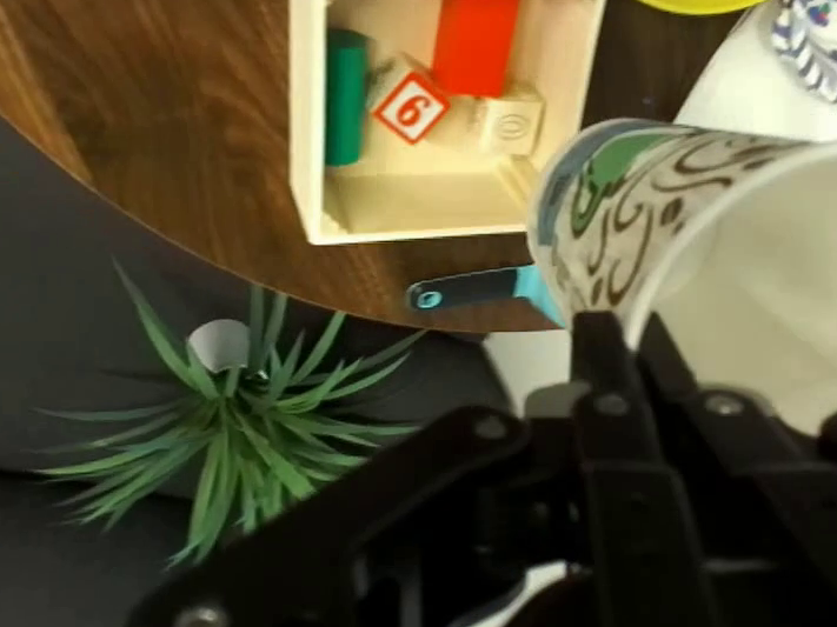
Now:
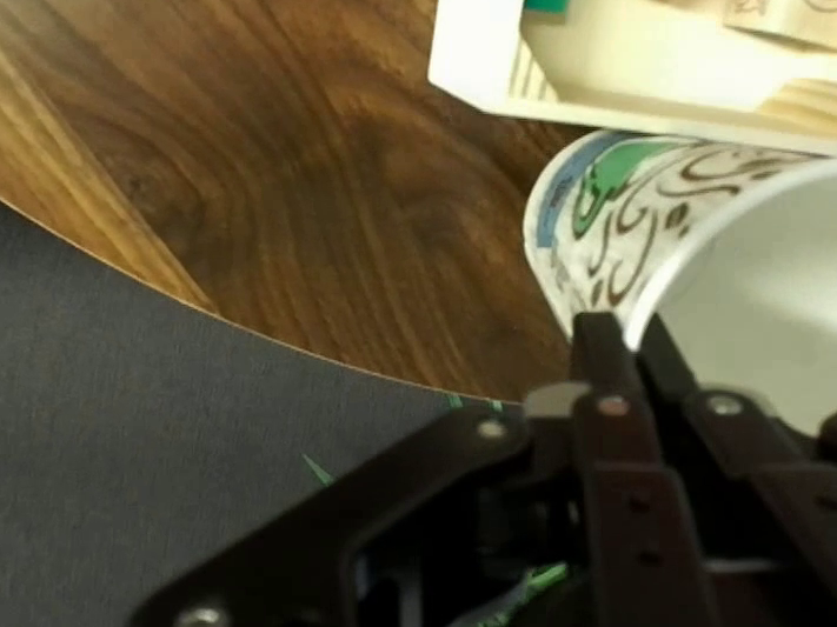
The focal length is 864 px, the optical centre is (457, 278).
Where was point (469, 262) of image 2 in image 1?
[261, 200]
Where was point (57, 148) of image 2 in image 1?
[19, 69]
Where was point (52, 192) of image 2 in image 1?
[9, 93]
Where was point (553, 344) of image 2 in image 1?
[302, 260]
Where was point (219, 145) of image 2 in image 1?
[123, 93]
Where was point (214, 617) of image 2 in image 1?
on the gripper
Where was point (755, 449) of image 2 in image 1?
on the gripper
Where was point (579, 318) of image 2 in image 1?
on the gripper
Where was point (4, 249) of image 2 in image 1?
out of view
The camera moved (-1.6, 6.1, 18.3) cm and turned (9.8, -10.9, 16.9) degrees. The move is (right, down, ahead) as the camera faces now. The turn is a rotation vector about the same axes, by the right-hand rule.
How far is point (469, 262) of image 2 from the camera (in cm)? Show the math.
Same point in image 1: (261, 200)
Lens distortion: small
With the camera's turn undone = (261, 200) rotated by (-9.8, 10.9, -16.9) degrees = (434, 382)
Parallax in y = 382 - 262 = 120 px
Pixels from centre = 382 - 278 = 104 px
Depth = (focal length * move down - pixels from centre * move ahead) / parallax = (864 * 6.1 - 104 * 18.3) / 120 = (5270.4 - 1903.2) / 120 = 3367.2 / 120 = 28.1 cm
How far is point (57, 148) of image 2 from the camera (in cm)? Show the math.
Same point in image 1: (19, 69)
Lens distortion: small
With the camera's turn undone = (19, 69) rotated by (-9.8, 10.9, -16.9) degrees = (196, 329)
Parallax in y = 329 - 148 = 181 px
Pixels from centre = 329 - 278 = 51 px
Depth = (focal length * move down - pixels from centre * move ahead) / parallax = (864 * 6.1 - 51 * 18.3) / 181 = (5270.4 - 933.3) / 181 = 4337.1 / 181 = 24.0 cm
